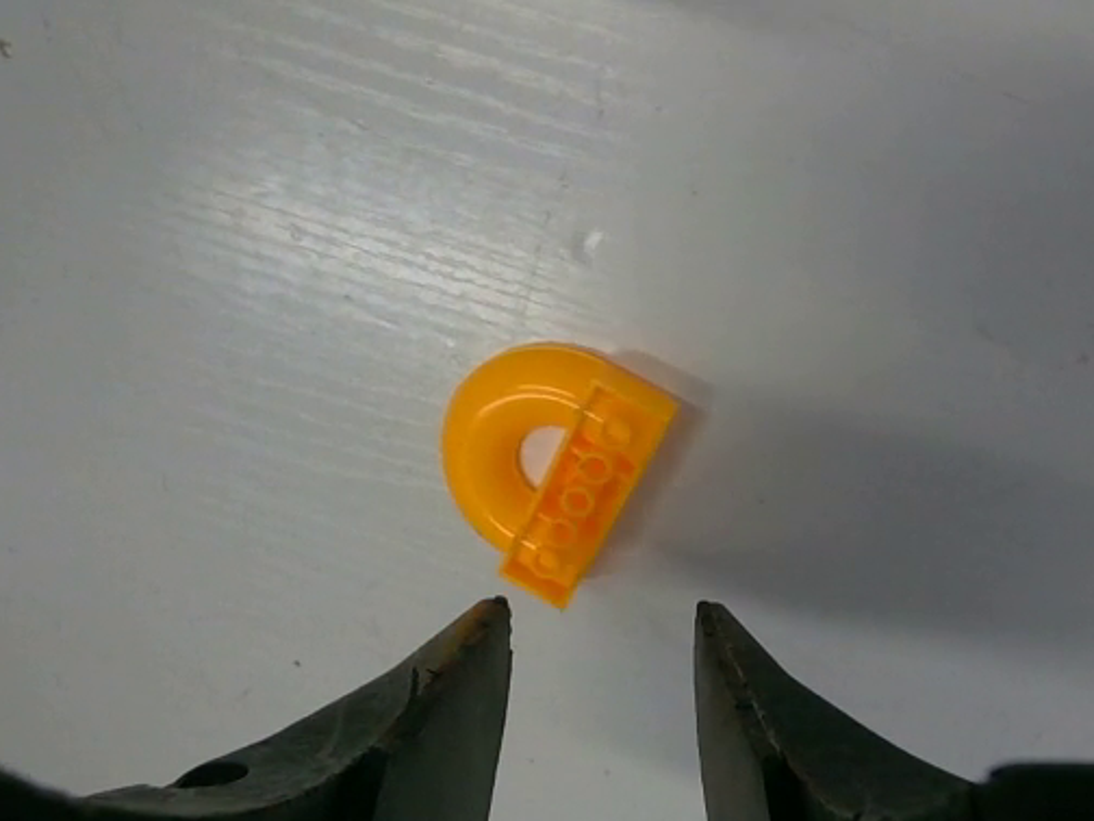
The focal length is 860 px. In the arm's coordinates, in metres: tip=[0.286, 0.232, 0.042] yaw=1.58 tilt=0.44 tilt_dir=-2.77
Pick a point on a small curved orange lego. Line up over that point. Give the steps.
Small curved orange lego: pixel (615, 418)
Where the gripper would land: (629, 539)
Error right in the image ~ -0.002 m
Error up in the image ~ 0.029 m
Image right, in the arm's axes = (cos(yaw), sin(yaw)) = (cos(1.58), sin(1.58)) = (-0.009, 1.000)
Image up, in the arm's axes = (-sin(yaw), cos(yaw)) = (-1.000, -0.009)
Move = error right * image right + error up * image up = -0.002 * (-0.009, 1.000) + 0.029 * (-1.000, -0.009) = (-0.029, -0.002) m
Goal = tip + move = (0.286, 0.232) + (-0.029, -0.002) = (0.257, 0.230) m
Length of the move = sqrt((-0.029)**2 + (-0.002)**2) = 0.029 m
Lined up before the move (within 0.02 m)? 0.029 >= 0.02, so no
